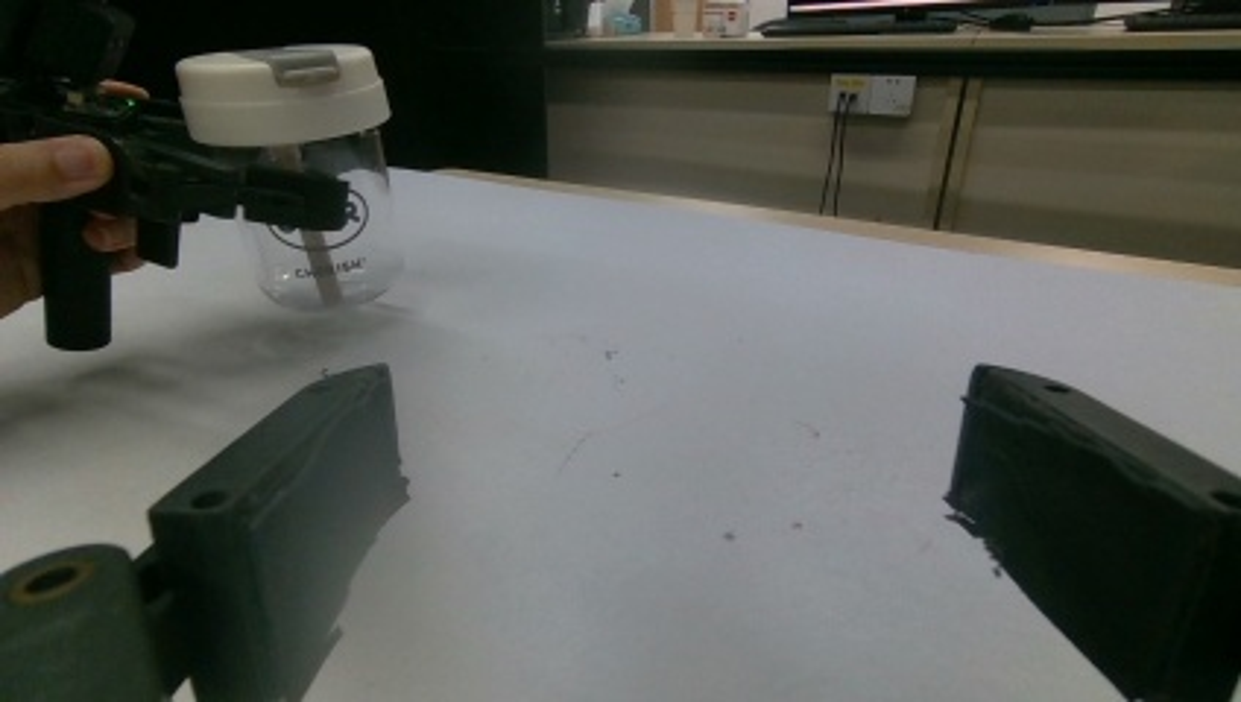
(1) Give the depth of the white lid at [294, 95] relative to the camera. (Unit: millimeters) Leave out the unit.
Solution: 255
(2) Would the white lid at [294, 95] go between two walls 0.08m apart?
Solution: Yes.
